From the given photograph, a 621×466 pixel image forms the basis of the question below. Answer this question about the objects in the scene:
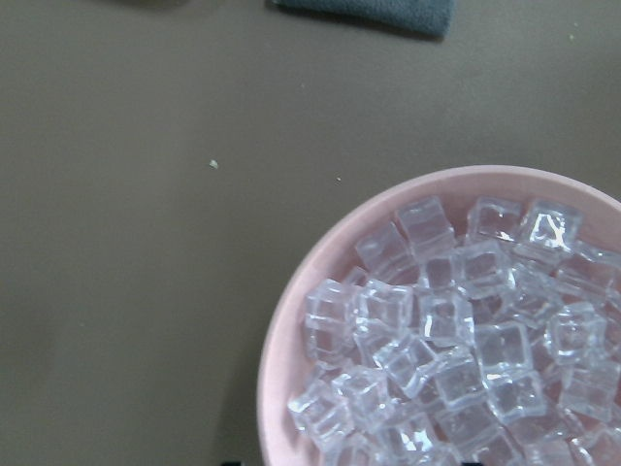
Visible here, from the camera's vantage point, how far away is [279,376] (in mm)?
211

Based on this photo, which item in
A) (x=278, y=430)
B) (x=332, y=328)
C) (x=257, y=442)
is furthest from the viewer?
(x=257, y=442)

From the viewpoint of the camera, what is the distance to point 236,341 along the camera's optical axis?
28.7 centimetres

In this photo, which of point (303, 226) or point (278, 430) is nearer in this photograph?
point (278, 430)

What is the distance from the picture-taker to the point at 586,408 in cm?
21.9

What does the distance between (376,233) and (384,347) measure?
5.7 cm

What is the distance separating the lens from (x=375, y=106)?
295mm

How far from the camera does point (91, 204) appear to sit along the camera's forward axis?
296mm

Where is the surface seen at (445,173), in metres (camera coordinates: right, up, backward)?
(0.058, 0.025, -0.193)

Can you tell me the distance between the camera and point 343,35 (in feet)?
0.982

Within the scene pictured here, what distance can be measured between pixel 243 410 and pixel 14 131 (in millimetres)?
240

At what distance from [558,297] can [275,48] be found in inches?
8.93

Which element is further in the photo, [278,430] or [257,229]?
[257,229]

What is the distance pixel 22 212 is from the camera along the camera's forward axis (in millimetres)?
297

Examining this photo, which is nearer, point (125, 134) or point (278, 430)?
point (278, 430)

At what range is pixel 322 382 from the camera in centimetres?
23.2

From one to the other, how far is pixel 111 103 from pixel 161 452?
230mm

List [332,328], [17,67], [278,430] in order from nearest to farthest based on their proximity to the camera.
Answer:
[278,430]
[332,328]
[17,67]

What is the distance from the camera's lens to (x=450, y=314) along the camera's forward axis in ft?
0.713

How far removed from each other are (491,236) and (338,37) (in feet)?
0.558

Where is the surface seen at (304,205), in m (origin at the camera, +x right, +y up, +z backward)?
(-0.005, 0.017, -0.292)

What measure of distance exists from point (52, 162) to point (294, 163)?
16.1 centimetres

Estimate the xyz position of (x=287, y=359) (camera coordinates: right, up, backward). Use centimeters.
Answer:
(-1.2, -6.2, -21.9)
